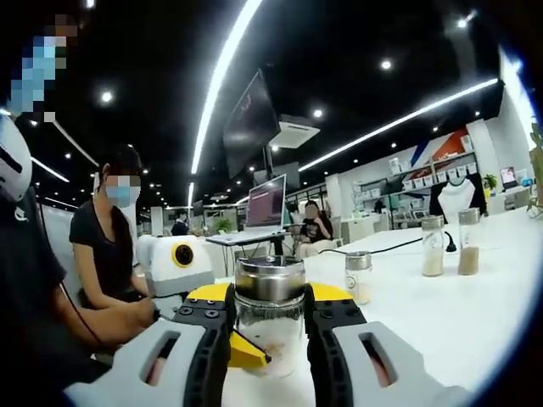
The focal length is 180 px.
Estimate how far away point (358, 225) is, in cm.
311.7
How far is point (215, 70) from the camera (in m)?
1.475
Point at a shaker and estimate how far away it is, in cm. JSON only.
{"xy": [270, 281], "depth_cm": 9.0}
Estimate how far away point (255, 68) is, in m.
1.925
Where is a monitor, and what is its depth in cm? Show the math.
Location: (266, 197)
Endpoints: (264, 225), (267, 181)
Size in pixels = √((267 - 264)² + (225 - 181)²) = 44 px
True size ≈ 21.7 cm
Depth = focal length × true size / size in pixels = 180 × 21.7 / 44 = 88.8 cm
